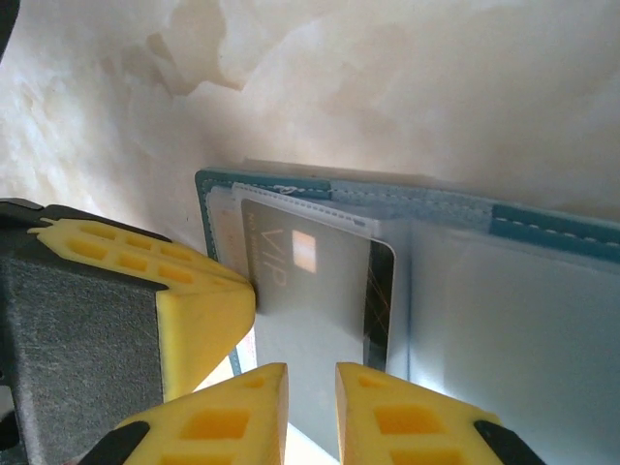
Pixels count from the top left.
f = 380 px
Taking depth into account, what's the distance between the pale VIP card near (310, 281) and the point at (79, 163)? (in cm)
15.9 cm.
i need the depth for the pale VIP card near (310, 281)
(in cm)
10.7 cm.
From this vantage point, how far off is the point at (79, 163)? (in cm)
19.7 cm.
